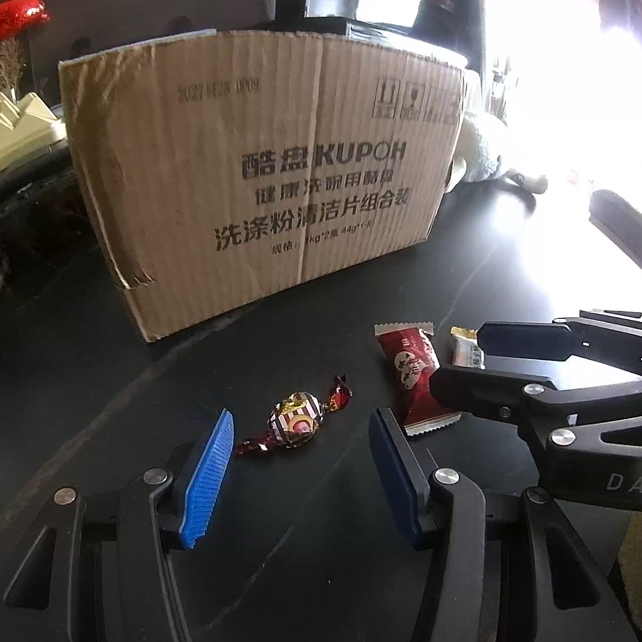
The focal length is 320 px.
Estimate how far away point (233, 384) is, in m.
0.17
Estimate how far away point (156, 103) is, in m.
0.09
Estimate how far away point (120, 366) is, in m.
0.17
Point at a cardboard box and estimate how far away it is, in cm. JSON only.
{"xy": [241, 166], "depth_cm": 12.6}
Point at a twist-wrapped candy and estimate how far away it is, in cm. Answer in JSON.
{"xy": [294, 420], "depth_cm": 13.9}
